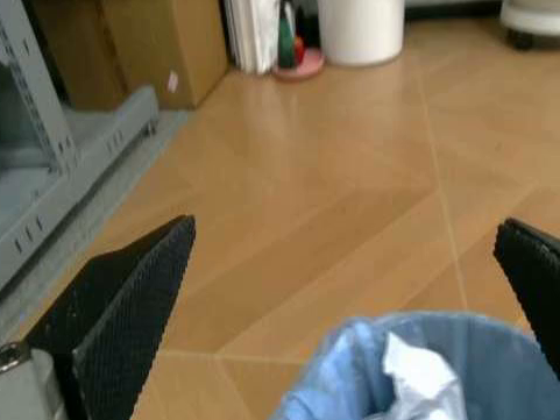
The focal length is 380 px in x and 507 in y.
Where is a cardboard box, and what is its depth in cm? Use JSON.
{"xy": [127, 28], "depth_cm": 122.4}
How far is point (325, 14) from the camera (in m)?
1.441
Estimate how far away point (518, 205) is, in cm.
78.7
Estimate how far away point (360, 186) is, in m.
0.892
